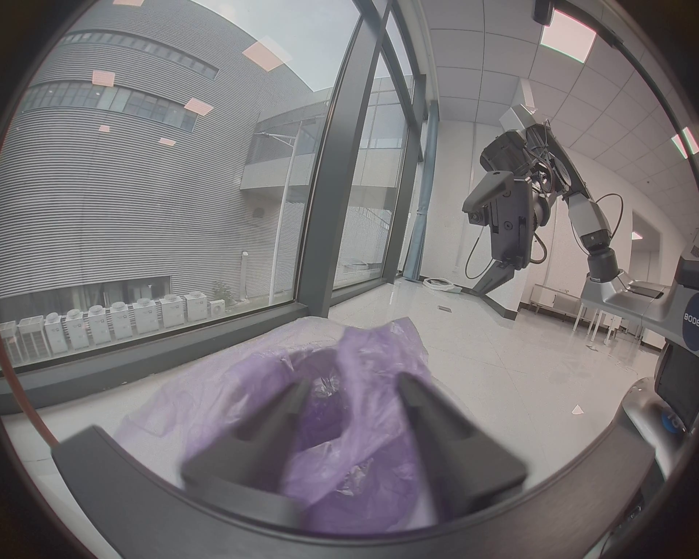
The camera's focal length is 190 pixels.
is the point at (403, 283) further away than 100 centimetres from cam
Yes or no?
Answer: yes
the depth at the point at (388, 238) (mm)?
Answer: 1937 millimetres
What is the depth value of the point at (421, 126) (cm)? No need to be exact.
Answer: 180 centimetres
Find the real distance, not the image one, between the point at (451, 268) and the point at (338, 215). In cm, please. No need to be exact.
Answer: 242 centimetres
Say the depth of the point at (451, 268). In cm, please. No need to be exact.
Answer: 257 centimetres
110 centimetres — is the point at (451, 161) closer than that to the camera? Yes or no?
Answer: no
